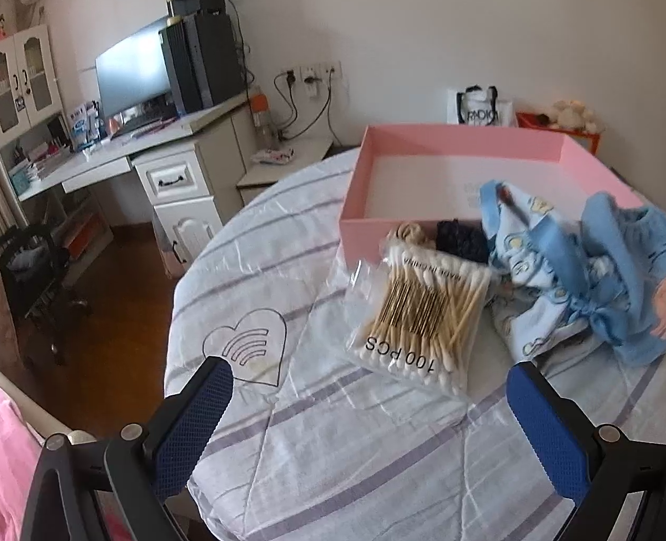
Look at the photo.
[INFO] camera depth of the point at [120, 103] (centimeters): 166.3
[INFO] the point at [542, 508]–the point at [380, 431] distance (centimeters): 11.0
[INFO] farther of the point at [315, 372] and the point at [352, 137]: point at [352, 137]
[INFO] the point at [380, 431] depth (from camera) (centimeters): 18.0
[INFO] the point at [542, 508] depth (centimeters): 12.1
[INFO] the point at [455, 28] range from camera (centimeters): 112.9
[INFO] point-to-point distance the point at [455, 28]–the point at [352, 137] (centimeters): 77.2
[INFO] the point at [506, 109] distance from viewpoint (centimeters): 118.3
